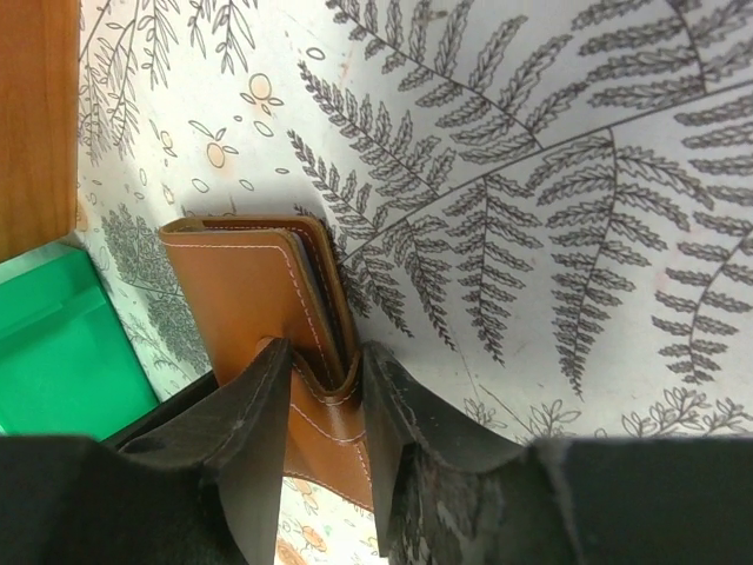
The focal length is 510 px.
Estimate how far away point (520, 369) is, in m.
0.117
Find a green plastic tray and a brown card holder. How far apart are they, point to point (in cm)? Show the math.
Green plastic tray: at (19, 318), depth ≈ 25.6 cm
Brown card holder: at (254, 265), depth ≈ 14.8 cm
Gap in the image plane ≈ 13.8 cm
Depth gap = 25.6 - 14.8 = 10.8 cm
Straight-line distance = √(gap in the image plane² + depth gap²) = √(13.8² + 10.8²) = 17.5 cm
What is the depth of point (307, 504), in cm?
24.5
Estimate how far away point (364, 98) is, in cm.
11.0
